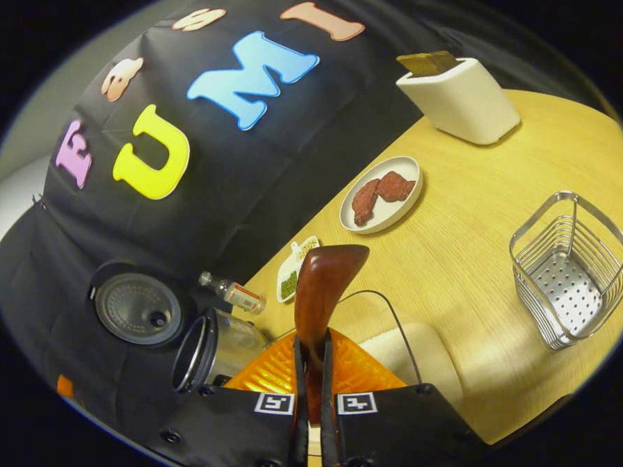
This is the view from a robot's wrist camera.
(1) distance camera the wooden spoon near x=323, y=289
Solution: 9.8 cm
(2) Tell me the distance from the viewpoint to the rice cooker near x=212, y=350.
Solution: 25.4 cm
(3) Now find how far the meat plate near x=381, y=193 is from the rice cooker near x=212, y=350.
Solution: 46.2 cm
(4) How much farther from the camera is point x=236, y=172 than point x=308, y=350?
Solution: 56.7 cm
(5) Estimate how far from the lens the meat plate near x=381, y=193 is.
Solution: 46.2 cm
